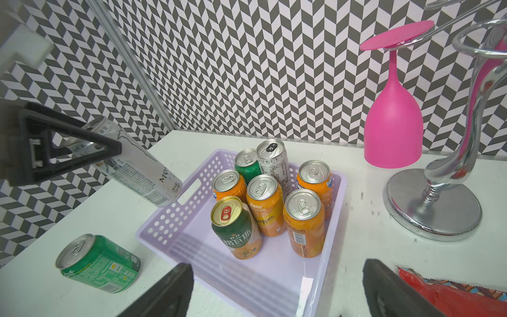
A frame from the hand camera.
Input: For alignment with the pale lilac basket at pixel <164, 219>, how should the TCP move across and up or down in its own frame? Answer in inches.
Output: left 9 inches; down 7 inches
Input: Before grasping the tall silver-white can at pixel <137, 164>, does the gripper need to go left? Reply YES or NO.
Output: YES
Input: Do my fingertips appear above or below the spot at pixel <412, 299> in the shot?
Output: above
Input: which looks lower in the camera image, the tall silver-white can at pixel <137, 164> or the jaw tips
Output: the jaw tips
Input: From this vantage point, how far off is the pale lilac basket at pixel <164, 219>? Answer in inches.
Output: 15 inches
